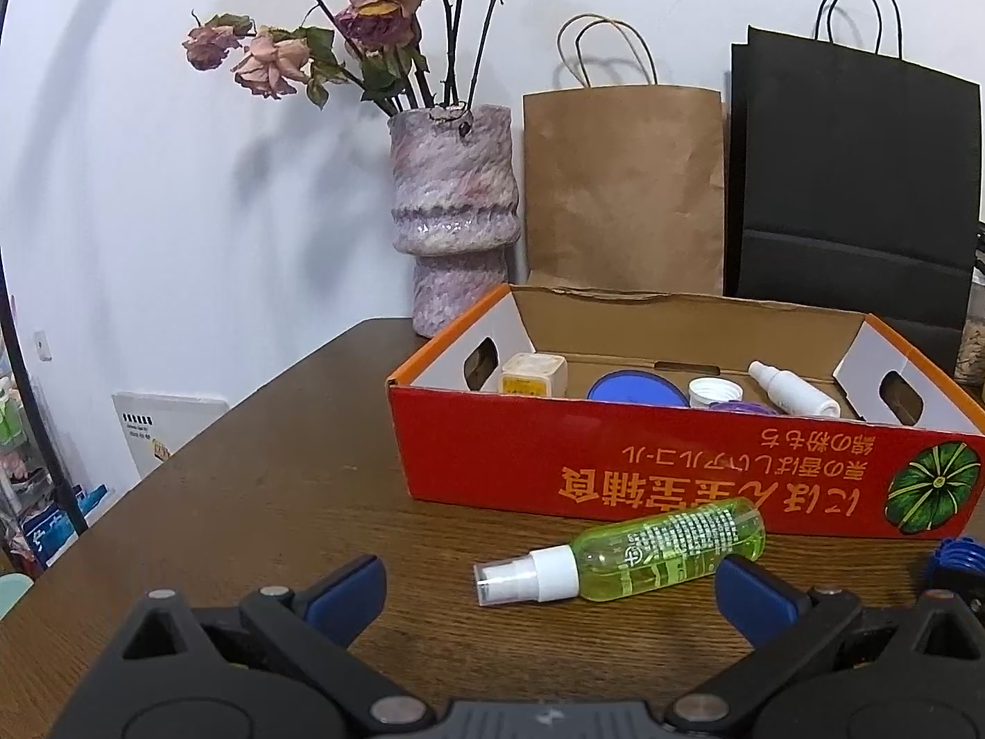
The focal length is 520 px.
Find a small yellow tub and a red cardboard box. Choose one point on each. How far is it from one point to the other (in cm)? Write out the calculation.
Small yellow tub: pixel (533, 375), depth ≈ 35.4 cm
Red cardboard box: pixel (694, 468), depth ≈ 23.7 cm
Offset across the image ≈ 9.8 cm
Depth offset = 35.4 − 23.7 = 11.7 cm
Distance = √(offset across the image² + depth offset²) = √(9.8² + 11.7²) = 15.3 cm
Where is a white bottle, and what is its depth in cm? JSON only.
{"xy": [791, 386], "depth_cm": 35.5}
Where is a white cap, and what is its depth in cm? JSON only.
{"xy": [715, 392], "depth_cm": 36.4}
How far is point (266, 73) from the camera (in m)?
0.317
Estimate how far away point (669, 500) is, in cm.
24.9
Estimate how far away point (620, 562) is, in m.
0.202
